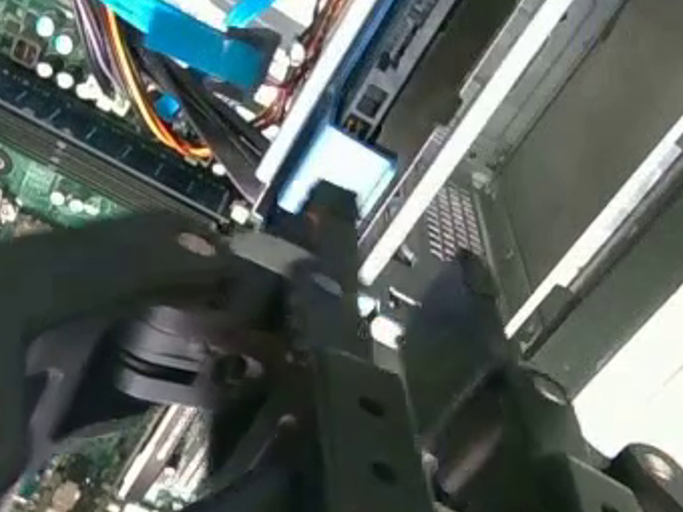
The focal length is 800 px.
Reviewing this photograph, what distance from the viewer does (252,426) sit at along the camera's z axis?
0.102m

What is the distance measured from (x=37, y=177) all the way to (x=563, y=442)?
1.037 ft

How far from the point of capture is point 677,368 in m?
0.422

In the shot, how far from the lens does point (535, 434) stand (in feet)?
0.353

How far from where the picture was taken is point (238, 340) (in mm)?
107

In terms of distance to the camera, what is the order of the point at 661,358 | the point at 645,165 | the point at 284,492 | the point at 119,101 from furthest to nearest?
the point at 661,358, the point at 119,101, the point at 645,165, the point at 284,492

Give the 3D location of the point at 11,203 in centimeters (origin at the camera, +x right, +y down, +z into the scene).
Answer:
(-15.5, -2.4, 37.4)

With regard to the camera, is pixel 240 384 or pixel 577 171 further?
pixel 577 171

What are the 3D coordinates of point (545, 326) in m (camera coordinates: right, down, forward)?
(0.054, 0.019, 0.213)

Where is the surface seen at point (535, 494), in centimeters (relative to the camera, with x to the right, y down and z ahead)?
(2.4, 3.0, 9.8)

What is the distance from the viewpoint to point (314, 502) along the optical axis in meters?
0.075

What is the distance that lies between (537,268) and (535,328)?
65 mm

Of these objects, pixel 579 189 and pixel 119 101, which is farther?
pixel 119 101

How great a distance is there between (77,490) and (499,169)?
28.4 cm

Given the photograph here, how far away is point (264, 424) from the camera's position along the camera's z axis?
97 mm

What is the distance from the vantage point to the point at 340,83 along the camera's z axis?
0.689 feet

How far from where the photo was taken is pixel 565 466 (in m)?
0.096

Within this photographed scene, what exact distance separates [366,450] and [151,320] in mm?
33

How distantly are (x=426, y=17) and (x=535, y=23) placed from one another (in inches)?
1.01

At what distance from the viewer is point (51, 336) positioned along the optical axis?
0.084 meters

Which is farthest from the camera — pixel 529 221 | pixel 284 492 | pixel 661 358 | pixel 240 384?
pixel 661 358

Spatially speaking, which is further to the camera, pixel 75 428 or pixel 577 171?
pixel 577 171
